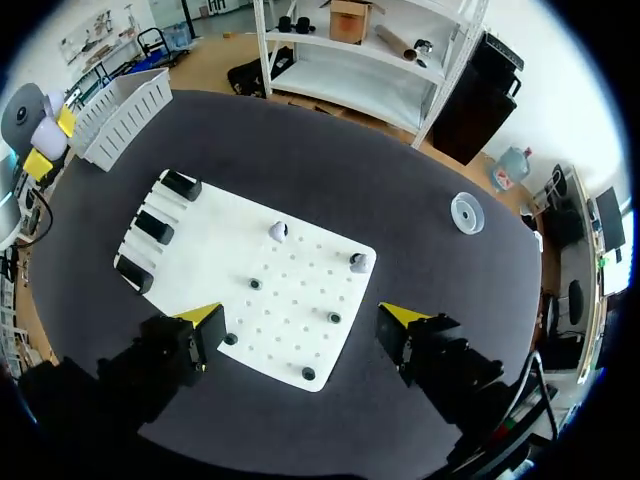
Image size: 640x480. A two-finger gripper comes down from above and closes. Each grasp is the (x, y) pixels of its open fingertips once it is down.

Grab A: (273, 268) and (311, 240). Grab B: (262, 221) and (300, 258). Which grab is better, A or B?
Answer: B

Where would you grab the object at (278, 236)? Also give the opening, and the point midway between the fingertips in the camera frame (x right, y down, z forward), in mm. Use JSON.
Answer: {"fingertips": [[260, 245], [298, 235]], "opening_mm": 38, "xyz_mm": [-27, 7, 206]}

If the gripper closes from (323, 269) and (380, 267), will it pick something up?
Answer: Yes

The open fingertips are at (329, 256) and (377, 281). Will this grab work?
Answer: Yes

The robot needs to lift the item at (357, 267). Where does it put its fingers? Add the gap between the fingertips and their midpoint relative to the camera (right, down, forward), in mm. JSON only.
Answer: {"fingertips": [[335, 264], [370, 271]], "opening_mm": 36, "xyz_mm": [44, 33, 199]}

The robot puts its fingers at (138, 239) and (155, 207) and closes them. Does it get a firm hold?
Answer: Yes

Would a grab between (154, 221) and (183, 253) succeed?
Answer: No

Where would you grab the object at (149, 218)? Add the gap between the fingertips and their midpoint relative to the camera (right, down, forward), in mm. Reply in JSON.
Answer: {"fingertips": [[151, 247], [168, 215]], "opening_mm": 43, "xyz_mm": [-173, -2, 204]}

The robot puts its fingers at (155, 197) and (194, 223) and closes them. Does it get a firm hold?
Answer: No

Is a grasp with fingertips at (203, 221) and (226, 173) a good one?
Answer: No

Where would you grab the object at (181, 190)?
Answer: [[175, 204], [194, 175]]

